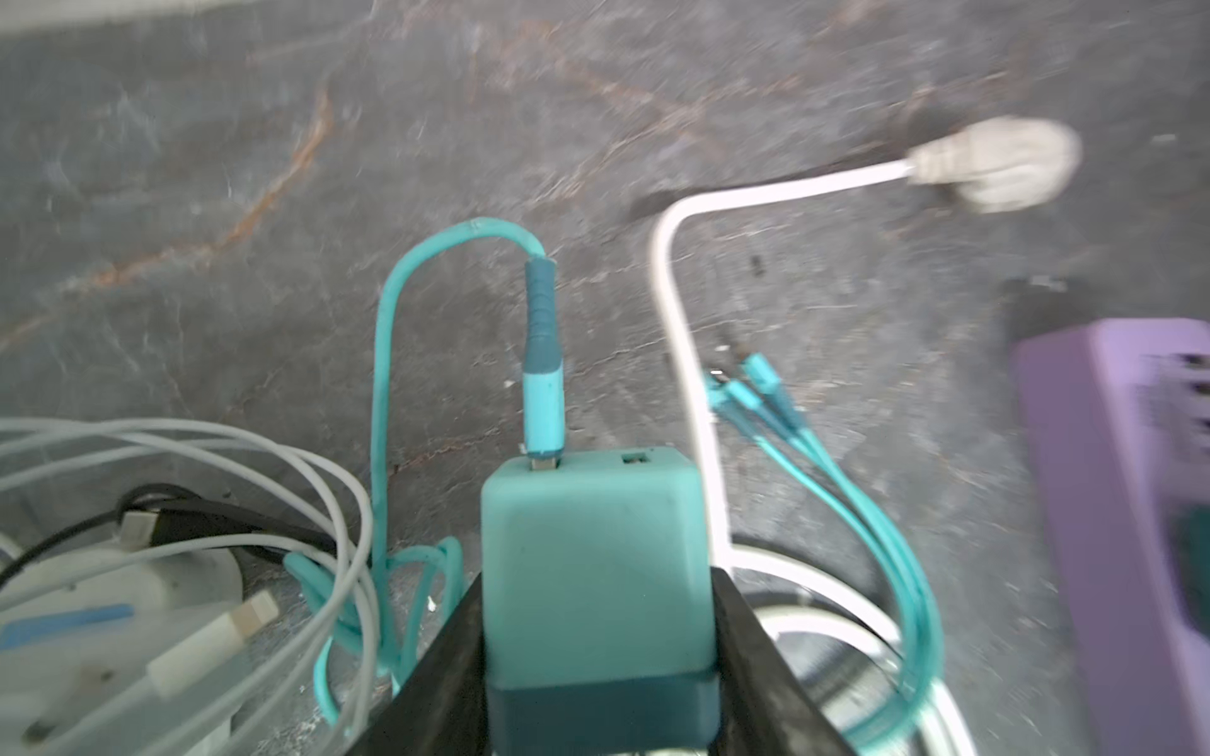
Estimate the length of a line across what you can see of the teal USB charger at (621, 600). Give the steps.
Real size ≈ 4.0 cm
Endpoints: (483, 609), (711, 595)
Apparent size = √((711 - 483)² + (609 - 595)²) = 228 px
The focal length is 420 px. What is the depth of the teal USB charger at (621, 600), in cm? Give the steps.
Depth = focal length · real size / apparent size = 420 · 4.0 / 228 = 7.4 cm
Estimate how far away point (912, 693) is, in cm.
14.0
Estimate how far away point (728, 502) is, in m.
0.158
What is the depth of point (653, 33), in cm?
19.9
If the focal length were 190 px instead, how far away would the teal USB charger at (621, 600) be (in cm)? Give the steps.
Depth = focal length · real size / apparent size = 190 · 4.0 / 228 = 3.3 cm
